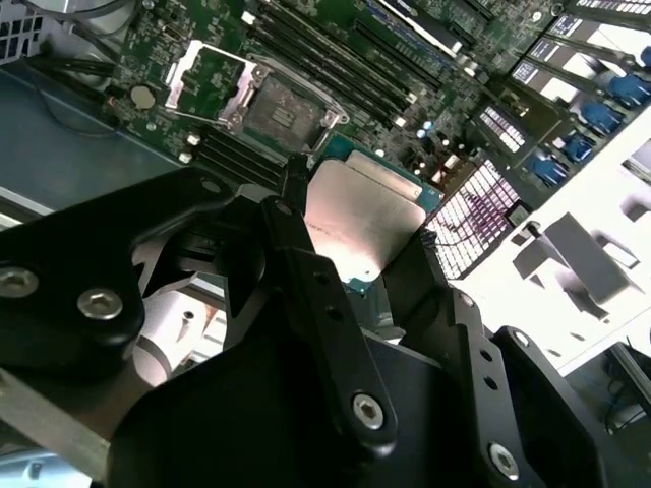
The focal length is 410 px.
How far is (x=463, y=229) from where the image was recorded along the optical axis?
0.318 meters

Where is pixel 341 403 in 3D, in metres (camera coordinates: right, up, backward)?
(0.003, -0.024, -0.061)

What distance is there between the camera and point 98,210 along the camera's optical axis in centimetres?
8.0

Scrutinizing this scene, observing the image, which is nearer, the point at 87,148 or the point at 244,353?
the point at 244,353

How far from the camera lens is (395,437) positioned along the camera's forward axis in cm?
6.1

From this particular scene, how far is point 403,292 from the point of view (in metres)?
0.140

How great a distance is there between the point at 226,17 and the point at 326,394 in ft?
1.110

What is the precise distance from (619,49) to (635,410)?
2.320 meters

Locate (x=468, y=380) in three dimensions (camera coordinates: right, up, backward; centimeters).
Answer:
(2.9, -2.8, -8.2)

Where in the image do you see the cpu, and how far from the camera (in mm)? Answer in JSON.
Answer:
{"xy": [361, 218], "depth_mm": 144}

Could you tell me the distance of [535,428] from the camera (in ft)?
0.299

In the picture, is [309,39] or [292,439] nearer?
[292,439]

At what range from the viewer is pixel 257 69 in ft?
1.108

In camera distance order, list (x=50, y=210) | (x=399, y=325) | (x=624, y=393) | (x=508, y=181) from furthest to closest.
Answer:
1. (x=624, y=393)
2. (x=508, y=181)
3. (x=50, y=210)
4. (x=399, y=325)

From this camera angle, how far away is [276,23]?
1.054 ft

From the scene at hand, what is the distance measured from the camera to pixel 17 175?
0.260m

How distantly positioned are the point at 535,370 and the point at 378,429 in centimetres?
5.8

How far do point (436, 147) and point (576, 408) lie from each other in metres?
0.316
